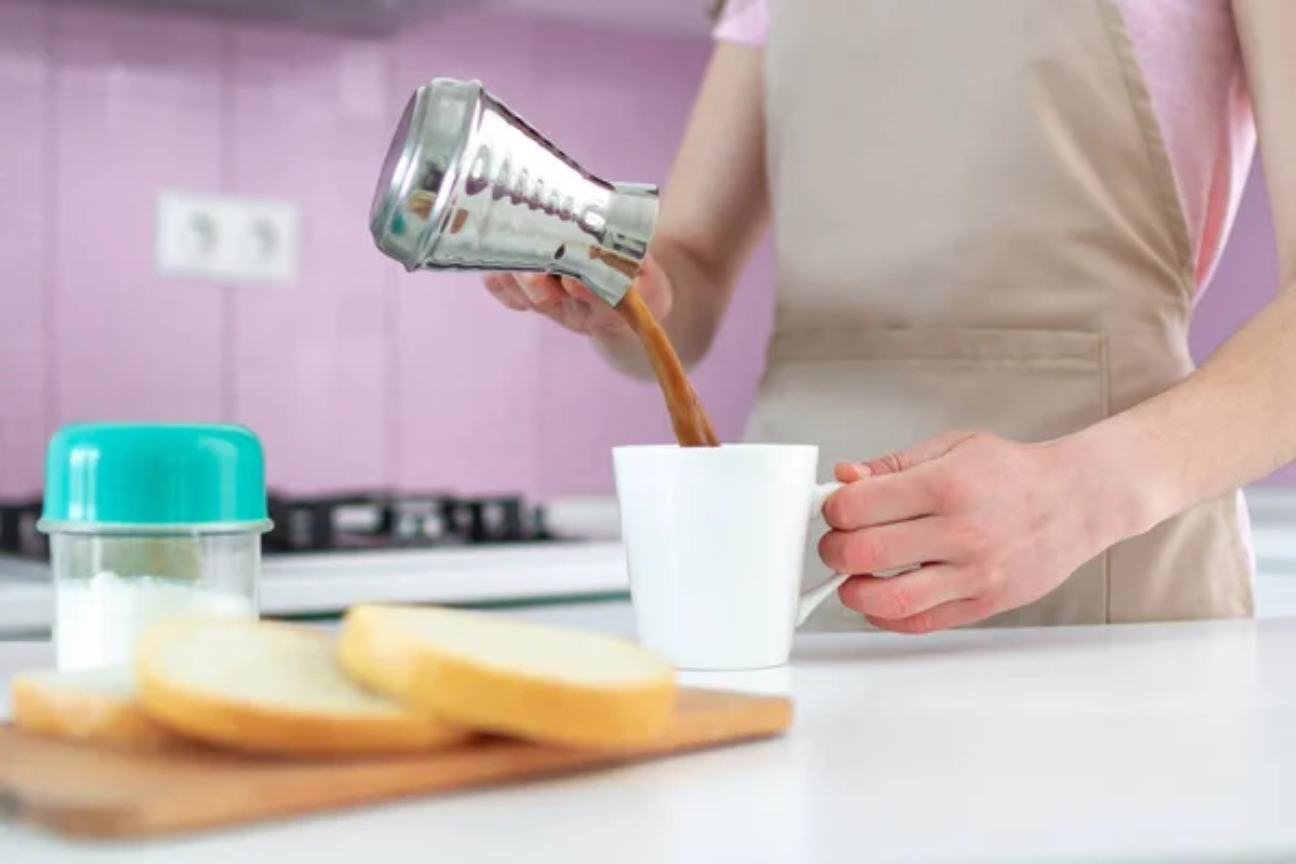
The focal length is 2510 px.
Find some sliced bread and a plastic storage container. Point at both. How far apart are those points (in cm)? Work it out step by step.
Sliced bread: at (510, 675), depth ≈ 88.5 cm
Plastic storage container: at (150, 530), depth ≈ 101.7 cm
Offset in the image plane ≈ 16.0 cm
Depth offset = 101.7 − 88.5 = 13.2 cm
Total distance = √(offset in the image plane² + depth offset²) = √(16.0² + 13.2²) = 20.7 cm
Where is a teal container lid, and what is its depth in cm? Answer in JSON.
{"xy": [154, 478], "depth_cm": 101.3}
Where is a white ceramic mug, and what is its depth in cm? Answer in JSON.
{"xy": [720, 549], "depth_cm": 116.5}
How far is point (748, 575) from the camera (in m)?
1.172
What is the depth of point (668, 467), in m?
1.156
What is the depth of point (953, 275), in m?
1.564
